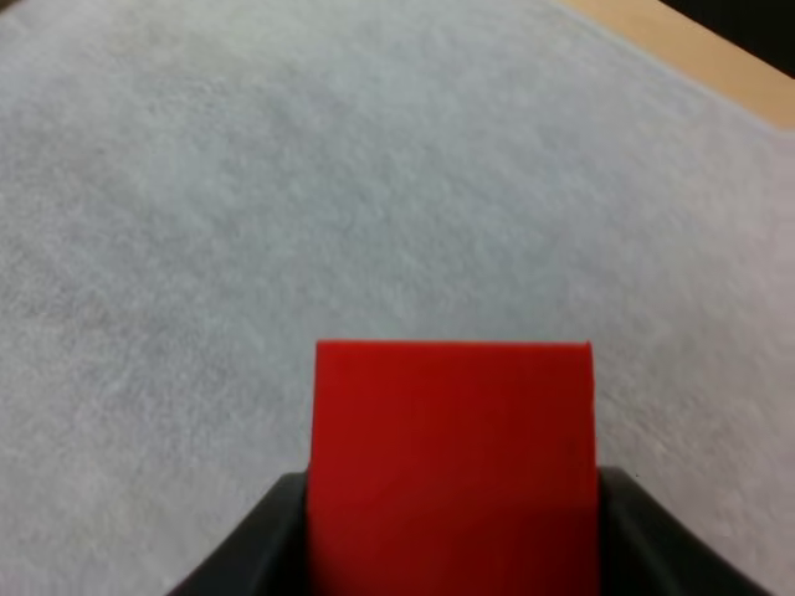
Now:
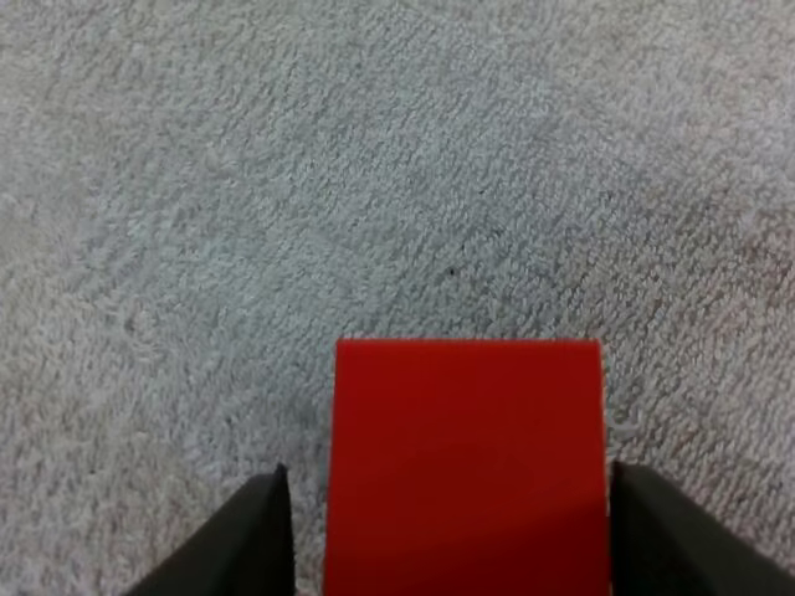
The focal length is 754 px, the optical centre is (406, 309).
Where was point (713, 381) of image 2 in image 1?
out of view
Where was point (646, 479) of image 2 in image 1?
on the gripper
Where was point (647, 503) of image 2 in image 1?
on the gripper
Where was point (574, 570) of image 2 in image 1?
on the gripper
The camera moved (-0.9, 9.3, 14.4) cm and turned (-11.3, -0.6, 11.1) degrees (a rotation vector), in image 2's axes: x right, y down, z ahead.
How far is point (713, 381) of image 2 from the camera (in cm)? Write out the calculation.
Match in image 1: out of view, so can't triangulate
Estimated depth ≈ 18.0 cm
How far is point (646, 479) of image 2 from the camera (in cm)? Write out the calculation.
Match in image 1: it moves with the camera, so can't triangulate
Estimated depth ≈ 10.6 cm
